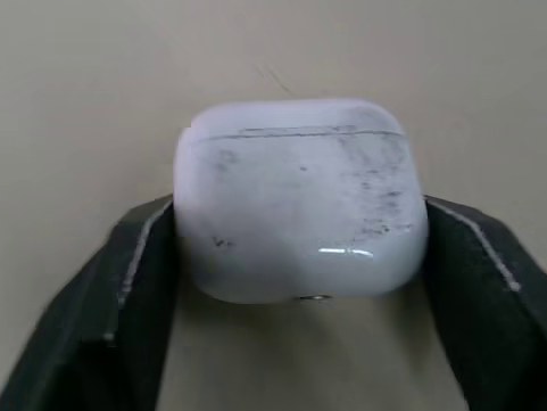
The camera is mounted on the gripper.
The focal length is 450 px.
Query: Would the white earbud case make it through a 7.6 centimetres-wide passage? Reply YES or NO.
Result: YES
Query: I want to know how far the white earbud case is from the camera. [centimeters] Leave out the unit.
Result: 8.2
